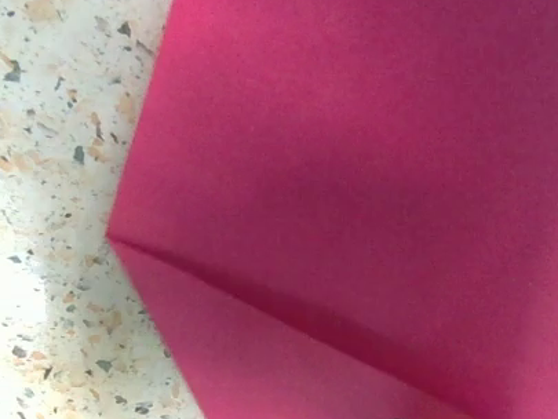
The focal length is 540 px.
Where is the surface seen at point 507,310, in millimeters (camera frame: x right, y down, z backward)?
(49, 22, -115)

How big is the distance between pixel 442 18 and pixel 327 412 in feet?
0.267

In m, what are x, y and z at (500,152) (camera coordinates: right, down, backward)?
(0.043, -0.011, -0.107)

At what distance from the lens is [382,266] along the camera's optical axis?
10.9 centimetres

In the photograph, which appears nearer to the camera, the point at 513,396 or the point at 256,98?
the point at 256,98

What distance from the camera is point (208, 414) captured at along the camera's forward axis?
110 mm

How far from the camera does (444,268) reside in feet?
0.364

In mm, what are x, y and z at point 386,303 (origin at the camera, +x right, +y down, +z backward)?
(22, 19, -111)

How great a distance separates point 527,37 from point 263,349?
0.077 metres

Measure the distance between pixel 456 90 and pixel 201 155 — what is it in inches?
1.91

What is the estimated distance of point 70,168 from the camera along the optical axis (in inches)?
3.78

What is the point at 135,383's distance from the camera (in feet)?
0.349

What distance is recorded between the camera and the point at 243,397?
0.363 ft

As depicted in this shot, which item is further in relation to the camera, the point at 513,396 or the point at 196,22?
the point at 513,396

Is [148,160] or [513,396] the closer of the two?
[148,160]

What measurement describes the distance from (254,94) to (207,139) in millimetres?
12

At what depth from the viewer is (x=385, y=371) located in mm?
114

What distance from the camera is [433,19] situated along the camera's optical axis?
3.91 inches

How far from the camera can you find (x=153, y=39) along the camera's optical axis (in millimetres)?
94

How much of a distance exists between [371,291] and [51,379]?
0.067 meters

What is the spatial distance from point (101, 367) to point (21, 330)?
1.7cm
